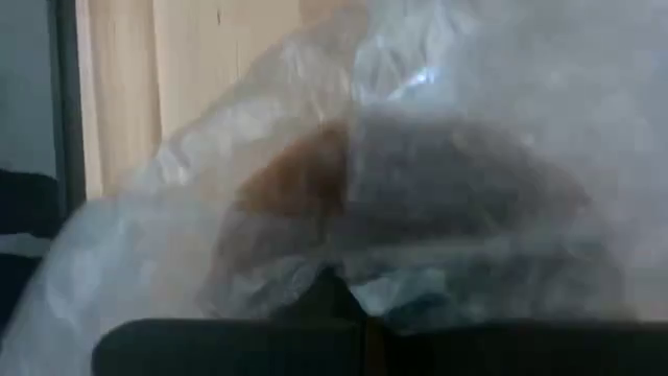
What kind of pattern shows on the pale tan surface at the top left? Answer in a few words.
wood grain
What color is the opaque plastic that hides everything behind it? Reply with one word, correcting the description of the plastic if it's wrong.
Translucent
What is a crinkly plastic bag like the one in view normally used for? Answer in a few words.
holding or carrying items
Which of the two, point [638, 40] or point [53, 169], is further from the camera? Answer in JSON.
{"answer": "point [53, 169]"}
